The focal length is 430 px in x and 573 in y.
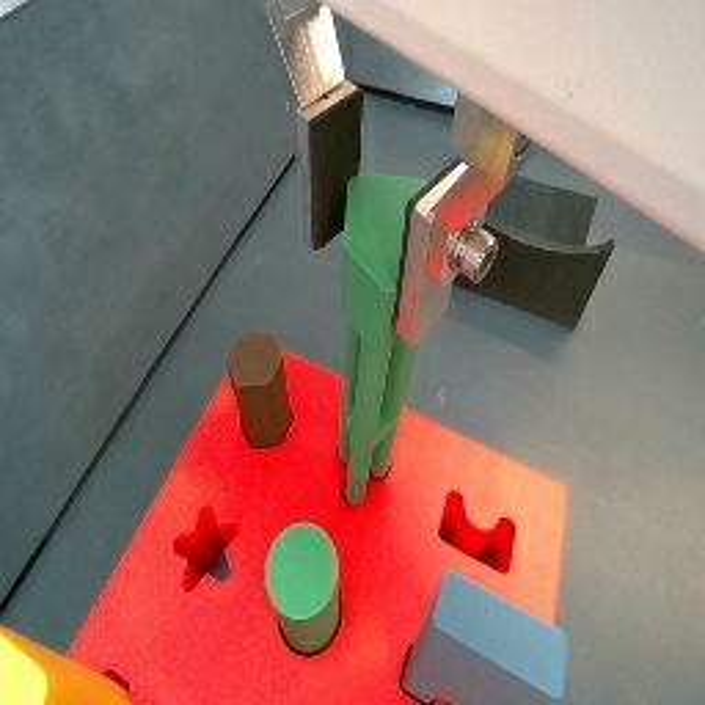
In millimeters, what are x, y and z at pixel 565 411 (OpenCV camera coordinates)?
(180, 34, 347)

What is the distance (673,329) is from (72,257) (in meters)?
0.512

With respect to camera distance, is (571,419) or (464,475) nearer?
(464,475)

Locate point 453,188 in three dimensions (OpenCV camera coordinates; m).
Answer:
(0.027, -0.032, 0.109)

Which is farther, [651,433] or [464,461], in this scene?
[651,433]

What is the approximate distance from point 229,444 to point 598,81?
0.840ft

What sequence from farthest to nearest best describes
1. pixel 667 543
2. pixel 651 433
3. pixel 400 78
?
1. pixel 400 78
2. pixel 651 433
3. pixel 667 543

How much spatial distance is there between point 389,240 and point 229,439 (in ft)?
0.589

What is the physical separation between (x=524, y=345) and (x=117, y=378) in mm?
343

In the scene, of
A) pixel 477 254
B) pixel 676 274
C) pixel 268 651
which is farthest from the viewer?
pixel 676 274

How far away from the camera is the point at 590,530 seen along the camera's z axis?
0.990 ft

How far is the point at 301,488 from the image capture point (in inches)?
10.42

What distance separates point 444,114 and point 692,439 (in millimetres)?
388

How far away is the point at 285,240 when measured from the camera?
445mm

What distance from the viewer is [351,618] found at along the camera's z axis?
0.230 meters

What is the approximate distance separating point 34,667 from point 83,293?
0.252 m

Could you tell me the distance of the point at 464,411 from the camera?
348 millimetres

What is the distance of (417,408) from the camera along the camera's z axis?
35.0cm

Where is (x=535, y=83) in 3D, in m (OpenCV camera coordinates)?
(0.029, -0.031, 0.065)

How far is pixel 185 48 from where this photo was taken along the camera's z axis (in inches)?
16.57

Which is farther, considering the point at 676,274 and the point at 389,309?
the point at 676,274

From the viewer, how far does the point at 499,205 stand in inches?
17.43

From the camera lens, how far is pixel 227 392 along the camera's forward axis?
0.298m
